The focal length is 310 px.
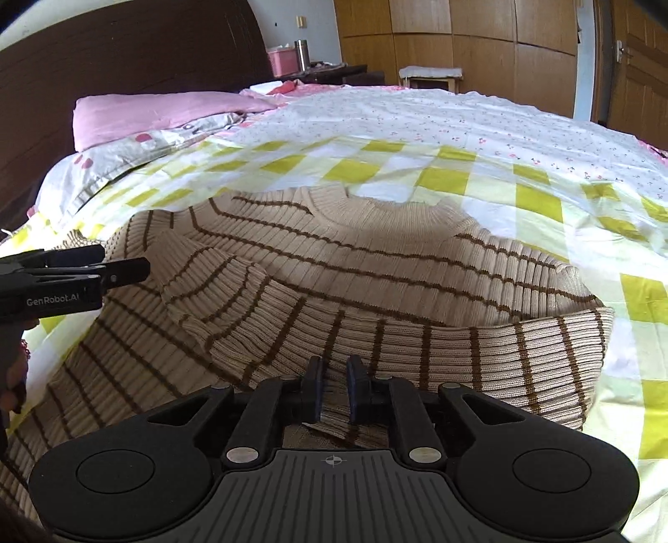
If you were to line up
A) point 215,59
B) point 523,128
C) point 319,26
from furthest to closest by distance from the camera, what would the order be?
point 319,26, point 215,59, point 523,128

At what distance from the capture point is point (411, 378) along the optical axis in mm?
154

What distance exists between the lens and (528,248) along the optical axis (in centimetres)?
20.9

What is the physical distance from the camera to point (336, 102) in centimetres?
84.6

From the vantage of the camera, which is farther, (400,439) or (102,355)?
(102,355)

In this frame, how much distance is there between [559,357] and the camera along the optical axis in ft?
0.433

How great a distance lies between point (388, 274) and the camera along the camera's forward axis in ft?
0.712

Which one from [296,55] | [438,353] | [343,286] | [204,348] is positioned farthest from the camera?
[296,55]

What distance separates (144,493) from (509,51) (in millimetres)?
2289

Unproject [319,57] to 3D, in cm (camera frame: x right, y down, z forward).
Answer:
(-10.5, -159.9, 172.6)

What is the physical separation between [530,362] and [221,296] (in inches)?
8.08

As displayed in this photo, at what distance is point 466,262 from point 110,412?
27.0 centimetres

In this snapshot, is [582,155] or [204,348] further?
[582,155]

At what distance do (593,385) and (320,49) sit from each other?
2.345 meters

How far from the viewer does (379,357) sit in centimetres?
16.7

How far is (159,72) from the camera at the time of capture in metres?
0.804

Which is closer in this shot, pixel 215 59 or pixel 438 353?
pixel 438 353

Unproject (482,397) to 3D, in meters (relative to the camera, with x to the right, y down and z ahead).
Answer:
(0.042, 0.031, 0.077)

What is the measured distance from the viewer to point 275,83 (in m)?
1.158

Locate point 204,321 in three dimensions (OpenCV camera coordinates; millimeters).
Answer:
(-91, 23, 204)

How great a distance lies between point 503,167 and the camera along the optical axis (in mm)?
356

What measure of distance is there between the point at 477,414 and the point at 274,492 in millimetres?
57

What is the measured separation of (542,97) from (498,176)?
6.302 feet
